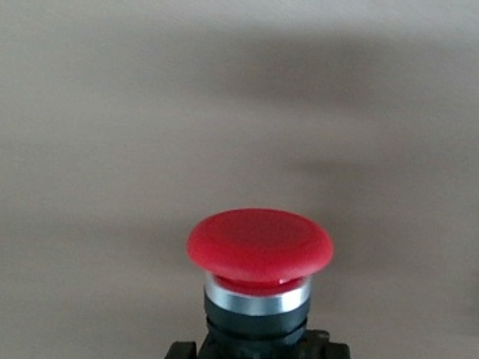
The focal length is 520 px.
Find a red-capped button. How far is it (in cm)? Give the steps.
Pixel: (256, 248)
Edge pixels: (187, 251), (331, 251)
Apparent span = 331 - 187 = 144 px
Real span ≈ 3.8 cm
Depth = focal length × real span / apparent span = 520 × 3.8 / 144 = 13.7 cm
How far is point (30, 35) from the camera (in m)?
0.250
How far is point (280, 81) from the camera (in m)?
0.251
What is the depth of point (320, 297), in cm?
28.6
